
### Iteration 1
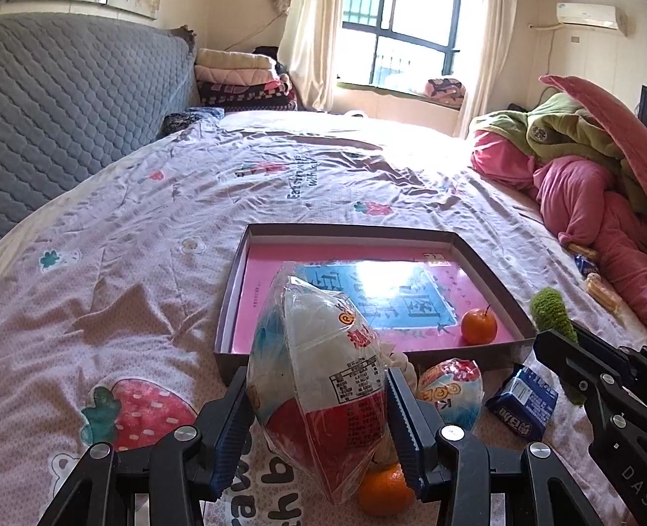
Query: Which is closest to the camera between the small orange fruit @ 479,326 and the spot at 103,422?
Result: The spot at 103,422
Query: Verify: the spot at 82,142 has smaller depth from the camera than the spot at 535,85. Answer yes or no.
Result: Yes

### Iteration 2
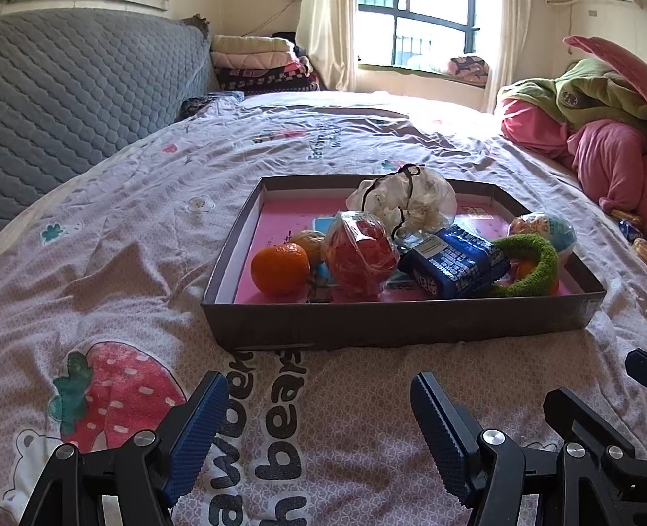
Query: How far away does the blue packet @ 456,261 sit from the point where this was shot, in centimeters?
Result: 18.9 centimetres
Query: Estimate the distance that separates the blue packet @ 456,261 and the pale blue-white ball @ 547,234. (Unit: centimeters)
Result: 10.4 centimetres
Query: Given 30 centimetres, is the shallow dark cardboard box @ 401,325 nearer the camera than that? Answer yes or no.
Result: Yes
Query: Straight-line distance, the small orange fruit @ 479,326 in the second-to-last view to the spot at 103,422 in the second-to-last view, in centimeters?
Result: 34.1 centimetres
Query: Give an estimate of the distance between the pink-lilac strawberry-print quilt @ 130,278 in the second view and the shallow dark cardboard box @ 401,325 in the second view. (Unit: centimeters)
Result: 23.1 centimetres
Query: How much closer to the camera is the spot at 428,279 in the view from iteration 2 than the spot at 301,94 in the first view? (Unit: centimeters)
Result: 212.2 centimetres
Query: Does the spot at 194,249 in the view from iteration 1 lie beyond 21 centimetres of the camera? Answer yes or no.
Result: Yes
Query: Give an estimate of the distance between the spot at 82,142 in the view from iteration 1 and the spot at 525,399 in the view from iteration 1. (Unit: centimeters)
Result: 105.9 centimetres
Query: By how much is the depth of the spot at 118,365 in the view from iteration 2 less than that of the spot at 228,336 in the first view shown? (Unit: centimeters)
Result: 10.6 centimetres
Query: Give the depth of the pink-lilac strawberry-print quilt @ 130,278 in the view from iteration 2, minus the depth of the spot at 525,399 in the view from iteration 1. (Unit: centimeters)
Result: 4.1 centimetres
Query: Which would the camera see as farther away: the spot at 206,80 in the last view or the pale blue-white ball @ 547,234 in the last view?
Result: The spot at 206,80 in the last view
